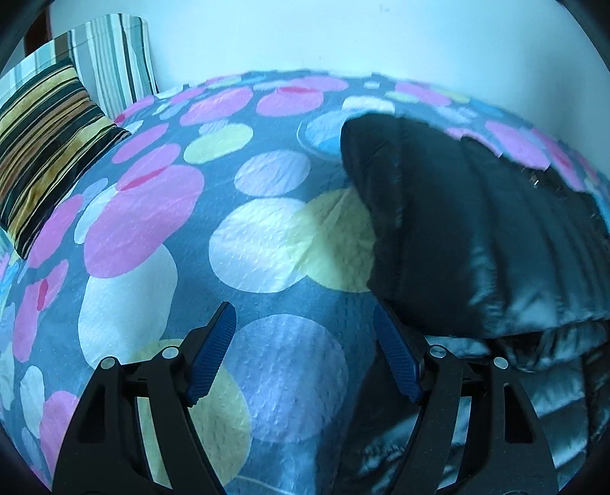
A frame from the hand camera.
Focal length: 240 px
Question: Work out how far the spot at column 187, row 318 is from the camera's viewpoint. No need to be exact.
Answer: approximately 5 inches

Question: Estimate the distance between the camera and the spot at column 361, row 353. No need to be exact.
Answer: approximately 5 inches

Question: How far back from the lens is the spot at column 399, row 331? No need to be exact.
Answer: approximately 3 inches

Question: what is distance between the spot at column 440, row 255 and the spot at column 361, row 353
No need to be exact.
Answer: approximately 3 inches

Question: Depth of the spot at column 440, row 255 from the viewer? No need to be exact.
Answer: approximately 4 inches

Question: Give me the range from the camera to the spot at column 242, row 367. No need to be exact.
Answer: approximately 5 inches

